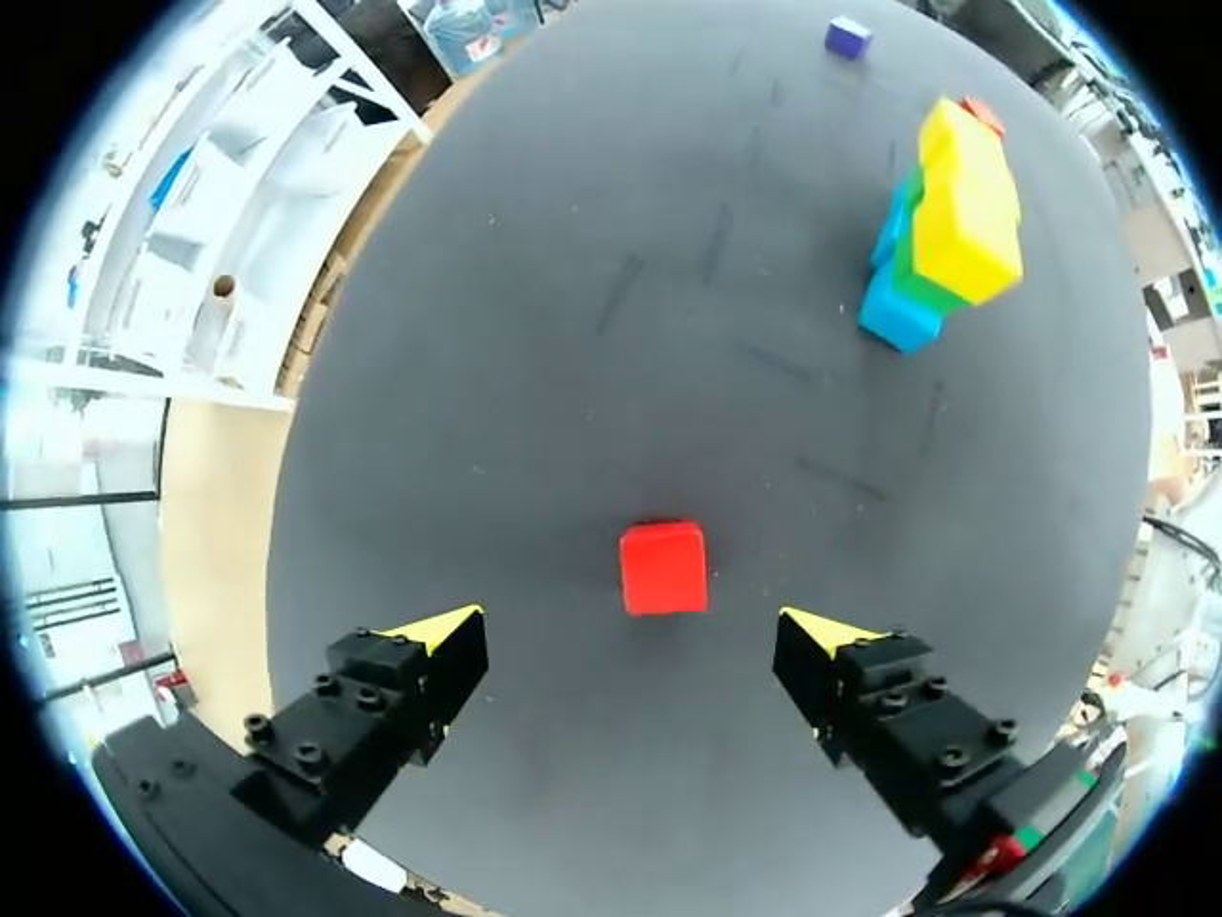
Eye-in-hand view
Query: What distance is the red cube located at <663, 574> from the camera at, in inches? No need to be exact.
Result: 6 in or so.
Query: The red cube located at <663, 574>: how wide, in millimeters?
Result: Maybe 30 mm.
